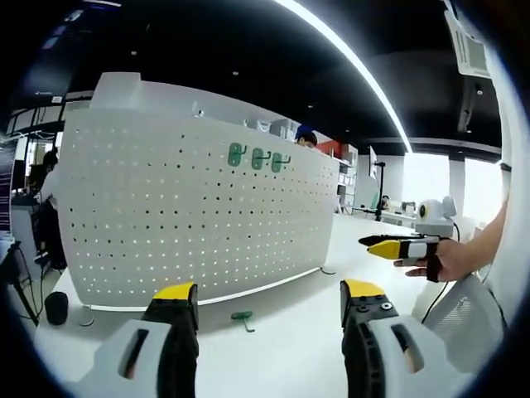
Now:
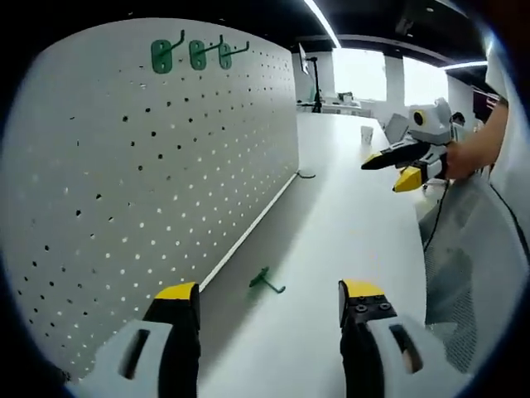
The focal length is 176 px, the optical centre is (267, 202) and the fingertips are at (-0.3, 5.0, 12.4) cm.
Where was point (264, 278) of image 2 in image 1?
[244, 319]
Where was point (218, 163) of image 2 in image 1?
[250, 233]
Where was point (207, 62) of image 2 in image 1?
[262, 165]
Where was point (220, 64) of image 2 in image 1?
[272, 168]
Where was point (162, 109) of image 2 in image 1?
[227, 187]
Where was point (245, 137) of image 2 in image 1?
[278, 223]
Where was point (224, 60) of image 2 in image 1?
[275, 166]
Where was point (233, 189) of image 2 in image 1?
[256, 254]
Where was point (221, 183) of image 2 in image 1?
[248, 246]
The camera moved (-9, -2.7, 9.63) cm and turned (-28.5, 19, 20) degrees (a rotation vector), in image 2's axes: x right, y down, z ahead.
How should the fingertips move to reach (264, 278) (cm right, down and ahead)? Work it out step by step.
In image 1: (244, 319)
Lens distortion: too large to triangulate
Depth: about 25.4 cm
Right of the camera: about -0.4 cm
Down from the camera: about 11.8 cm
Offset = (right, down, depth) - fingertips = (-0.4, 11.8, 25.4) - (-0.3, 5.0, 12.4) = (-0.1, 6.8, 13.0) cm
Is that point where the fingertips would close? no
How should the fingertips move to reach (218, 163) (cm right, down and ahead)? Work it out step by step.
In image 1: (250, 233)
Lens distortion: too large to triangulate
Depth: about 23.2 cm
Right of the camera: about -6.8 cm
Down from the camera: about -5.3 cm
Offset = (right, down, depth) - fingertips = (-6.8, -5.3, 23.2) - (-0.3, 5.0, 12.4) = (-6.5, -10.3, 10.8) cm
Is that point where the fingertips would close? no
